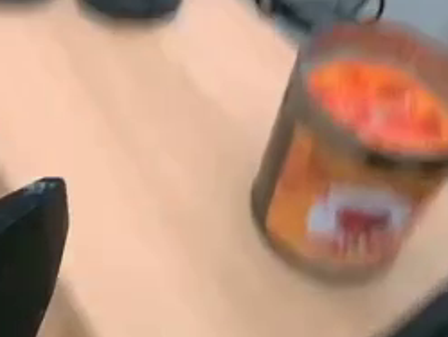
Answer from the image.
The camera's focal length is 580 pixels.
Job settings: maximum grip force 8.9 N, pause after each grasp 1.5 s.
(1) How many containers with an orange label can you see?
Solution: Just one.
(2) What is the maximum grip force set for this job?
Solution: The maximum grip force is set to 8.9 N.
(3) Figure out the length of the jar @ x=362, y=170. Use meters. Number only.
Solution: 0.114
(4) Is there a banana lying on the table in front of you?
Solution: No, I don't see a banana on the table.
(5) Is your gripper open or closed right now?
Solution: My gripper is open, with its dark fingers apart at the left and right edges of the view.
